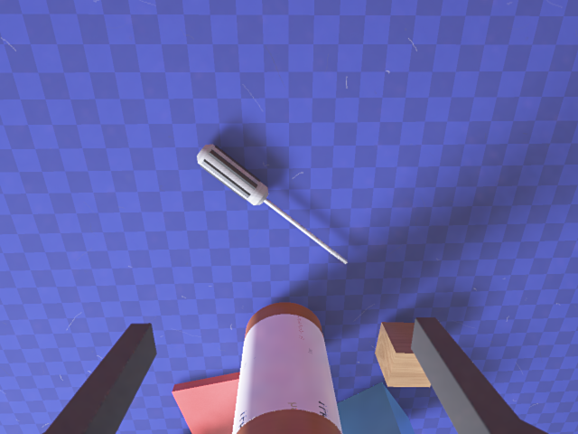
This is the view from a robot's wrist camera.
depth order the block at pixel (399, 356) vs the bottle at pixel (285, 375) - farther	The block
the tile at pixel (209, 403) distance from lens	11.2 in
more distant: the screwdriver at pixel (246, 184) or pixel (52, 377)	Pixel (52, 377)
